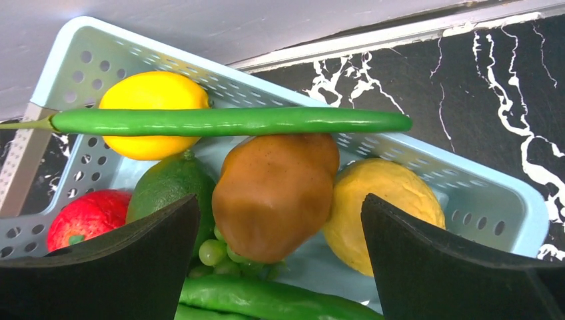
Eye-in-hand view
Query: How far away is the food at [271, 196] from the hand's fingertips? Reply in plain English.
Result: From the fingertips, the distance to the food at [271, 196] comes to 0.7 centimeters.
